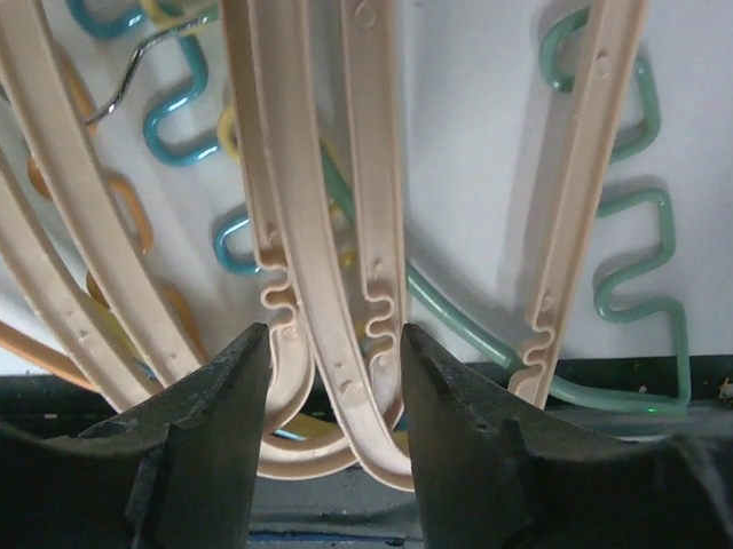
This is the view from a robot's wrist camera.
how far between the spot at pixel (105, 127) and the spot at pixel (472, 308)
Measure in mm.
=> 155 mm
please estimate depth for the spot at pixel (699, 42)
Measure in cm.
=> 16.3 cm
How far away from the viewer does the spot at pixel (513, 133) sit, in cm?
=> 17.4 cm
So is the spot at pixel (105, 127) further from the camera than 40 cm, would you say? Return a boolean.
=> False
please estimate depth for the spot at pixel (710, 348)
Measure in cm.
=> 21.0 cm
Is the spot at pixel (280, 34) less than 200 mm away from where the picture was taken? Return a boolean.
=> True
